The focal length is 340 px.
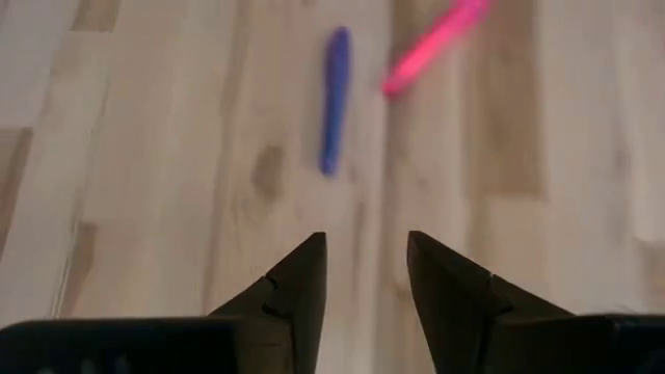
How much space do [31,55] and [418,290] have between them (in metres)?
0.288

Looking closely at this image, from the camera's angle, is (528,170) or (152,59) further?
(152,59)

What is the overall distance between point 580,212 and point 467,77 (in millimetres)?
96

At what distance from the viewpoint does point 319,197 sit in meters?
0.190

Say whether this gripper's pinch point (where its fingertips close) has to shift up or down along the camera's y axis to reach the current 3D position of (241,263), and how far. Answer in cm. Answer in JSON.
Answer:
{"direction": "down", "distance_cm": 2.4}

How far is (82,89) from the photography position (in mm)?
216

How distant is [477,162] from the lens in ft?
0.612

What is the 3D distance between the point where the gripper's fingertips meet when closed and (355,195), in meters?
0.081

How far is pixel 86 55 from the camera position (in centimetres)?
22.1

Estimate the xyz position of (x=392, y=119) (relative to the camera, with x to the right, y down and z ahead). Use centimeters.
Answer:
(3.1, -3.9, 19.6)

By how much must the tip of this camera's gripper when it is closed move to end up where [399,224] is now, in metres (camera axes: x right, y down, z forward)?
(0.023, 0.002, 0.075)

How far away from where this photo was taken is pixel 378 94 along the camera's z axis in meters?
0.199

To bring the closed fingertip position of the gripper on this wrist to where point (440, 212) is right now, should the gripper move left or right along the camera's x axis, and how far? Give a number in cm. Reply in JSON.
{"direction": "right", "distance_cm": 4.5}

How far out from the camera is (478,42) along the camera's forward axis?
7.89 inches

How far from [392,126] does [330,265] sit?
8.6cm

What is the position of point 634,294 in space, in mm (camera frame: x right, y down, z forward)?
(148, 54, 167)

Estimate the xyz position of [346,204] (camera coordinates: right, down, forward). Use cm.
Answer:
(0.4, 0.9, 18.8)

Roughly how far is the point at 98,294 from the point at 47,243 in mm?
46

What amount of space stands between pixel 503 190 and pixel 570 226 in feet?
0.126

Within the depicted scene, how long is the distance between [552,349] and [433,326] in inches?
1.68

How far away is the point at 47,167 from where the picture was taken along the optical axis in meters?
0.207

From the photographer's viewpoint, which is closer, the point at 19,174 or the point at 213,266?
the point at 213,266

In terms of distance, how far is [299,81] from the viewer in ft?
0.672

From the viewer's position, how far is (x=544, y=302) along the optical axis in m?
0.062
